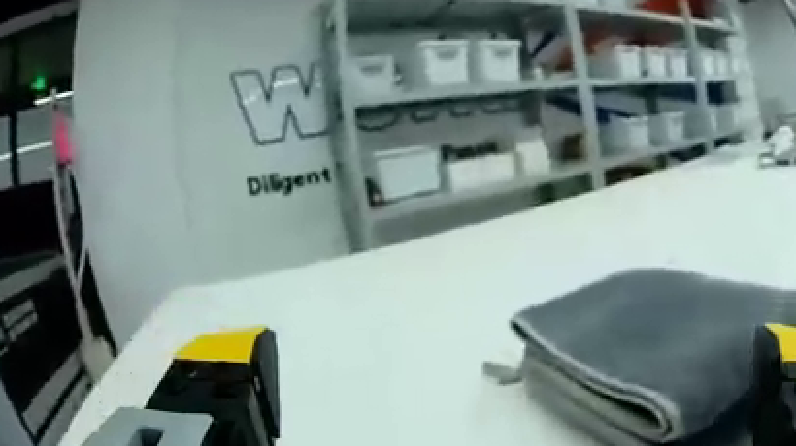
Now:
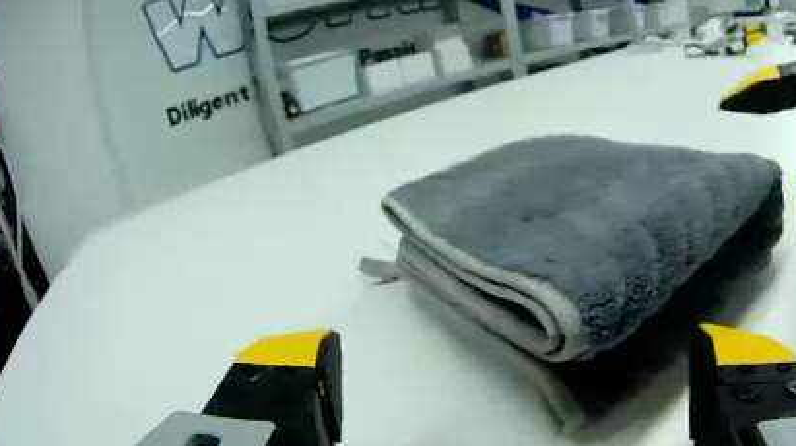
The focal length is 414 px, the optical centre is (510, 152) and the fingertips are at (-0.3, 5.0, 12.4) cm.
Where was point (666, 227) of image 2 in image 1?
[742, 354]
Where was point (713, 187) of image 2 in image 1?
[776, 319]
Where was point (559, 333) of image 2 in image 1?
[665, 428]
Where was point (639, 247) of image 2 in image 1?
[722, 361]
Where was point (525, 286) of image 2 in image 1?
[642, 392]
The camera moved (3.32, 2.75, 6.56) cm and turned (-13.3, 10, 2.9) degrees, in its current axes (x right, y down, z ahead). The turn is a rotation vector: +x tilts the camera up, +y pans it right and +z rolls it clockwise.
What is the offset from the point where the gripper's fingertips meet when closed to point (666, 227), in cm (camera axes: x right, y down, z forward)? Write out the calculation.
In image 1: (742, 354)
Lens distortion: too large to triangulate
Depth by eye ≈ 16.5 cm
Right of the camera ≈ 6.7 cm
Down from the camera ≈ 3.2 cm
From the fingertips = (right, down, depth) - fingertips = (6.7, 3.2, 16.5) - (-0.3, 5.0, 12.4) = (7.0, -1.8, 4.1) cm
Would the fingertips close on that exact spot? no
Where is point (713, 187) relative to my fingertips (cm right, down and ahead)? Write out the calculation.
In image 1: (776, 319)
Lens distortion: too large to triangulate
Depth by eye ≈ 18.6 cm
Right of the camera ≈ 10.0 cm
Down from the camera ≈ 1.7 cm
From the fingertips = (right, down, depth) - fingertips = (10.0, 1.7, 18.6) - (-0.3, 5.0, 12.4) = (10.3, -3.3, 6.2) cm
Would the fingertips close on that exact spot? no
